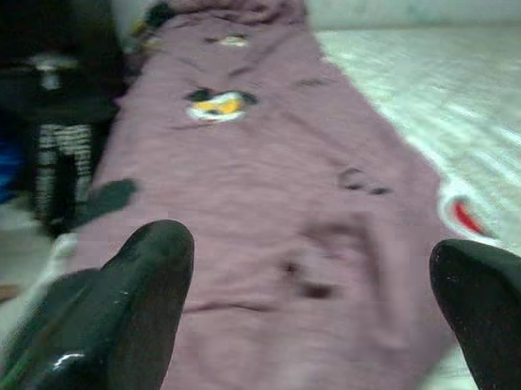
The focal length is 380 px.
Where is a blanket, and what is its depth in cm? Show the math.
Pixel: (271, 217)
Opposite edges: (84, 226), (445, 226)
Size in the image = 445 - 84 = 361 px
Real size ~ 35.7 cm
Distance from the camera = focal length * real size / size in the image = 380 * 35.7 / 361 = 37.6 cm
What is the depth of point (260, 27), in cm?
113.1
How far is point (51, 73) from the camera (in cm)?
92.2
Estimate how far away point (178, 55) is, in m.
0.89
